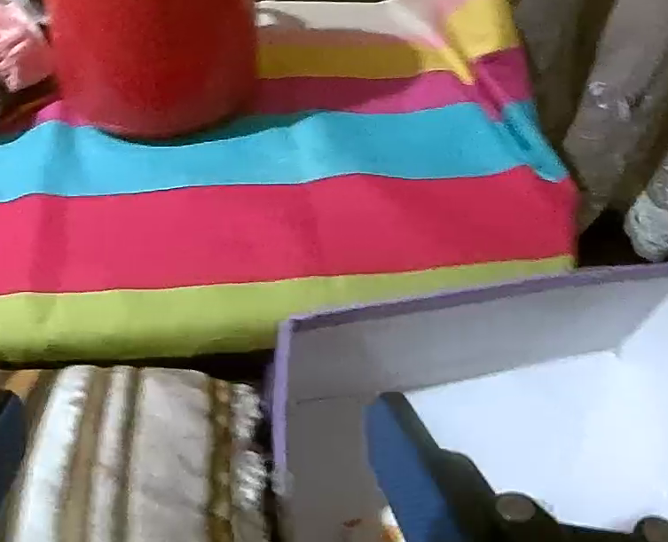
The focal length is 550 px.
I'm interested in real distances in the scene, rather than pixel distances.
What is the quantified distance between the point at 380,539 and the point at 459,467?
0.744ft

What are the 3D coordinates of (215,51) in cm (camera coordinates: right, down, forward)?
(-6.3, -12.5, 28.8)

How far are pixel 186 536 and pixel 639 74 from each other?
34.72 inches

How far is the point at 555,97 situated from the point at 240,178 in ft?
2.298

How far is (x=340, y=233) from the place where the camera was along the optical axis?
29.9cm

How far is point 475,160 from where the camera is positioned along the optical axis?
350mm

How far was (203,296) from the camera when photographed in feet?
0.864

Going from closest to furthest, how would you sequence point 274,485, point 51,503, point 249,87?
point 51,503
point 274,485
point 249,87

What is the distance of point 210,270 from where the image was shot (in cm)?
27.2

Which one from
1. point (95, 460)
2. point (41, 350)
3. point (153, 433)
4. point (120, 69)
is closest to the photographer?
point (95, 460)

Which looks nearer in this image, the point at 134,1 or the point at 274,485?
the point at 274,485

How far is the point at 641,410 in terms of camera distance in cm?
37.6

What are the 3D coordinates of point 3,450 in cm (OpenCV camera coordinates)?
(-6.2, 3.6, 8.8)

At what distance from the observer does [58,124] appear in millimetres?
314

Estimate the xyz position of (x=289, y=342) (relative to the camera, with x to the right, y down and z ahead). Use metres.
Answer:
(-0.019, 0.032, 0.241)

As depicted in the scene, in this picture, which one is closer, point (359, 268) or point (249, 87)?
point (359, 268)

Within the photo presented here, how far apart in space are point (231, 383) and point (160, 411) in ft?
0.185

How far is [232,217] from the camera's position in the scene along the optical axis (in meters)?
0.293

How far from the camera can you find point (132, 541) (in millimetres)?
143

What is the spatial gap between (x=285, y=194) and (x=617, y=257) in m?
1.060

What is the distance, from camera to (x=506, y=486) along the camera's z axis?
13.12 inches

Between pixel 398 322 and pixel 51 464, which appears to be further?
pixel 398 322

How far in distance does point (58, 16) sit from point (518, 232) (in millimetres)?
298
